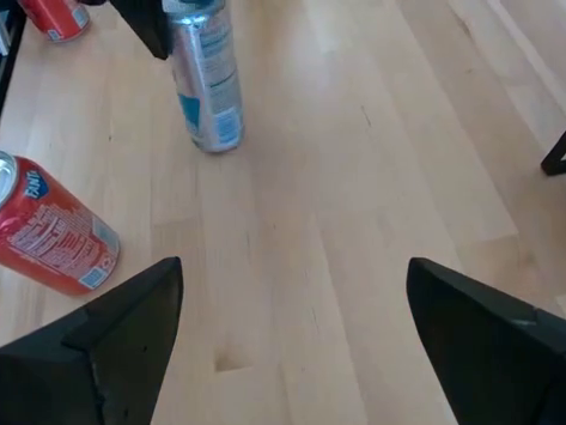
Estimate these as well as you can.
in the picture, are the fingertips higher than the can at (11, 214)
no
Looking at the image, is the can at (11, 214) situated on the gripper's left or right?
left
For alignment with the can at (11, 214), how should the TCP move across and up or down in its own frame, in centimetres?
left: 15.5 cm, down: 2.3 cm
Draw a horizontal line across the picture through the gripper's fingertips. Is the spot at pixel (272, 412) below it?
yes
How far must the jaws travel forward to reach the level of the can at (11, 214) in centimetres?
11.4 cm
